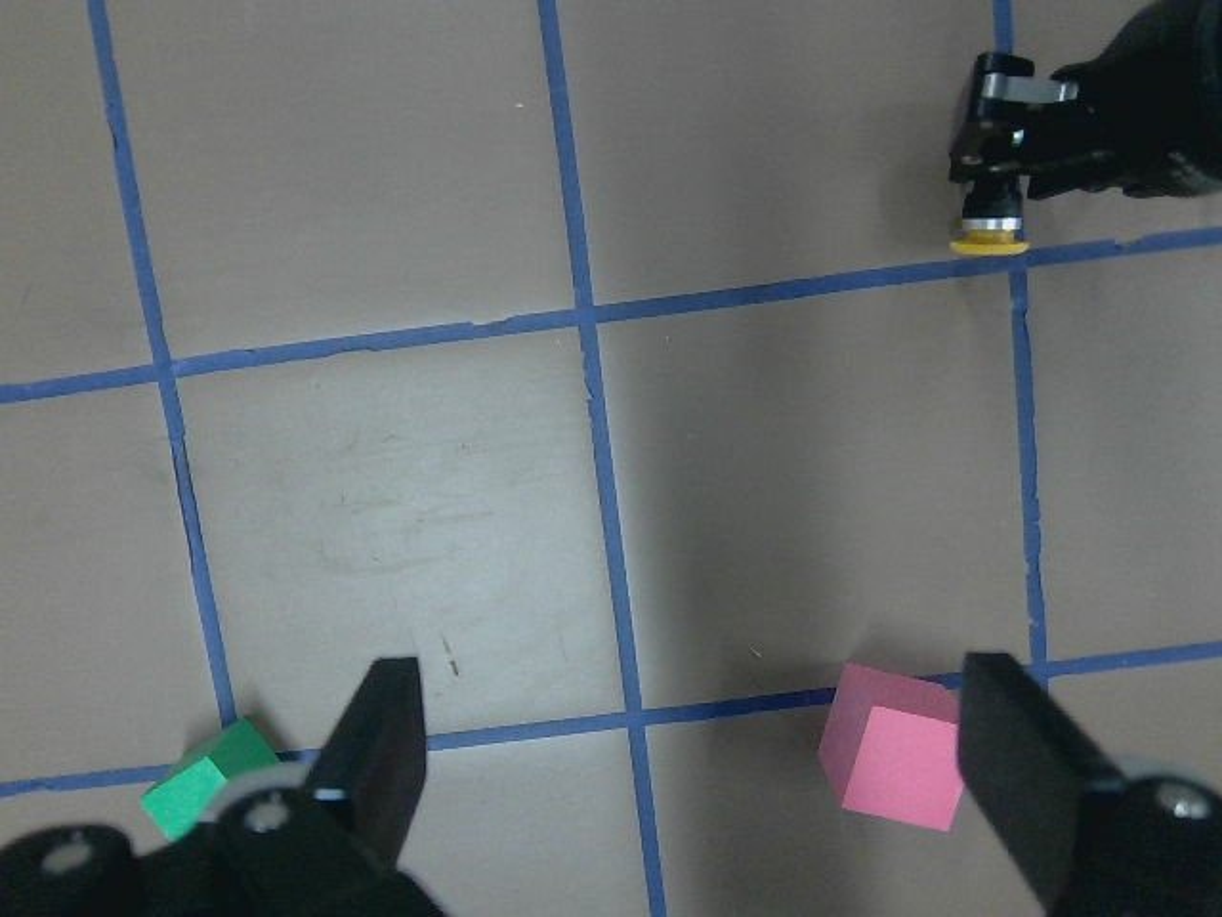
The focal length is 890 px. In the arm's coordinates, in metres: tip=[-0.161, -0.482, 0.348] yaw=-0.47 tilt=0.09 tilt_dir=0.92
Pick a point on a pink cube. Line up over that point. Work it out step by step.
Pink cube: pixel (892, 725)
Where the gripper would land: (651, 452)
Error right in the picture: about 0.123 m
Error up in the picture: about -0.138 m
Picture right, in the arm's axes = (cos(yaw), sin(yaw)) = (cos(-0.47), sin(-0.47)) = (0.892, -0.453)
Picture up, in the arm's axes = (-sin(yaw), cos(yaw)) = (0.453, 0.892)
Move = error right * picture right + error up * picture up = 0.123 * (0.892, -0.453) + (-0.138) * (0.453, 0.892) = (0.047, -0.179) m
Target = tip + move = (-0.161, -0.482) + (0.047, -0.179) = (-0.114, -0.661) m
Distance to move = sqrt(0.047^2 + (-0.179)^2) = 0.185 m
Lined up to begin with (within 0.02 m)? 0.185 >= 0.02, so no
